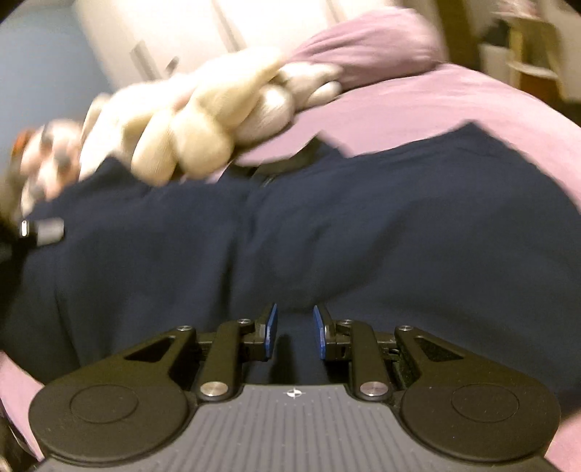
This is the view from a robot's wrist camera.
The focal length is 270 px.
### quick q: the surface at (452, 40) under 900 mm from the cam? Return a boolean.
false

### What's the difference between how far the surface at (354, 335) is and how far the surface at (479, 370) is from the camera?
approximately 32 mm

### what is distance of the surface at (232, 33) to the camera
approximately 1584 mm

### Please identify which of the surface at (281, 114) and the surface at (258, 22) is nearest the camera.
the surface at (281, 114)

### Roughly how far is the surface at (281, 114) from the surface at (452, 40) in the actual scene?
approximately 3302 mm

